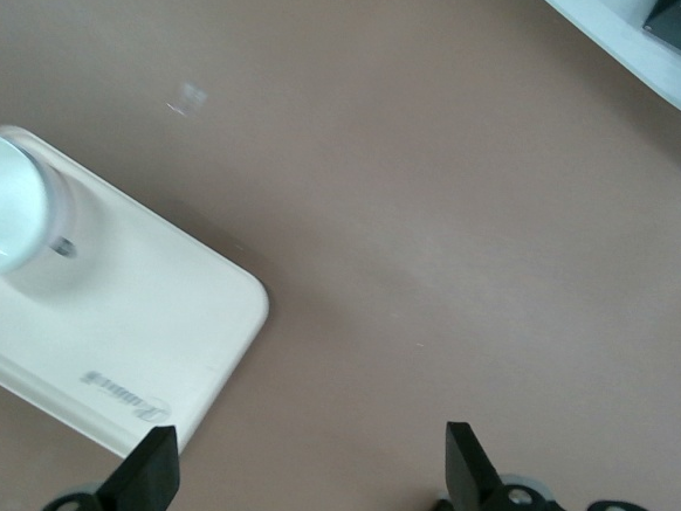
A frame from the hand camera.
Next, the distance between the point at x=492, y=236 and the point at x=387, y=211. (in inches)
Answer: About 4.1 inches.
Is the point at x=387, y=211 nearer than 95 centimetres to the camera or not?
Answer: yes
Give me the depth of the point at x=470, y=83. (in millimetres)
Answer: That's 433 millimetres.
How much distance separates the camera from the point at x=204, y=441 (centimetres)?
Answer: It's about 45.0 centimetres away.
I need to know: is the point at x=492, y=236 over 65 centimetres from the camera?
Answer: no
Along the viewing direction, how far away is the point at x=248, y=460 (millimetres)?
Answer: That's 452 millimetres.
